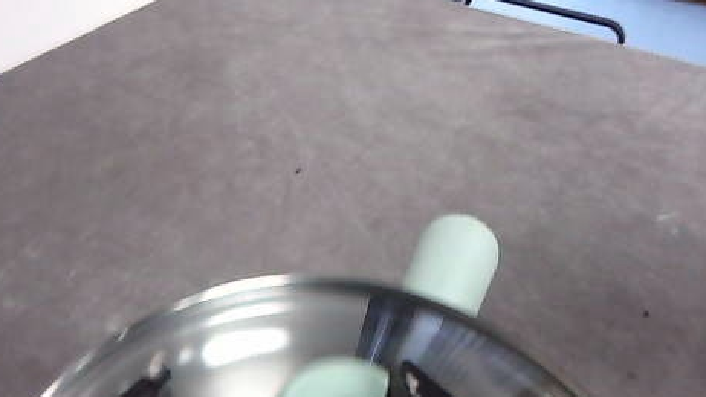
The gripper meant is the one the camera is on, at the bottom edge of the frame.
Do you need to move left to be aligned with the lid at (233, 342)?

Yes.

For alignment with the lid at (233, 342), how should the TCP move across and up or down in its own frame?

Left 1.7cm; down 3.9cm.

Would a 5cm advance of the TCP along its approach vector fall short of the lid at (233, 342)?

Yes.

